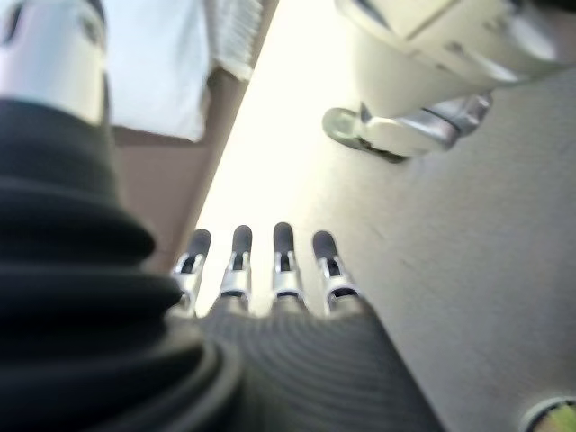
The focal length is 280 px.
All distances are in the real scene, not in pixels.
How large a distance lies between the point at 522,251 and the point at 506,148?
7.15 inches

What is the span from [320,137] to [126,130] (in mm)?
347

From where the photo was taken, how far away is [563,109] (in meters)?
0.503

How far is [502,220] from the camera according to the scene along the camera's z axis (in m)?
0.520

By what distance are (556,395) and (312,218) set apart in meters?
0.517

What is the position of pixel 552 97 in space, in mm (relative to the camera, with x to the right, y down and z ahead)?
(487, -170, 505)

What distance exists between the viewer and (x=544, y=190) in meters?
0.511

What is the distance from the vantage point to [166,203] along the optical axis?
47.8 cm

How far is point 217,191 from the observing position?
0.603 m

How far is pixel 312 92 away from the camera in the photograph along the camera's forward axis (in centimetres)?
57.9

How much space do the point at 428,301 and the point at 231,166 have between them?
46.4 centimetres

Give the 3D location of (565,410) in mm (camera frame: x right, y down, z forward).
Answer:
(481, 345, 467)

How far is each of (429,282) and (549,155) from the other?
297mm

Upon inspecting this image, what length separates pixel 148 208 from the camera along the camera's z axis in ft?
1.563

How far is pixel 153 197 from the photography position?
0.474 m

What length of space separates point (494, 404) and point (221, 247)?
22.95 inches

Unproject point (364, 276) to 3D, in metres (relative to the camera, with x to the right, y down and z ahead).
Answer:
(0.190, 0.156, 0.568)

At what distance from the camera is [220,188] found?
1.982ft
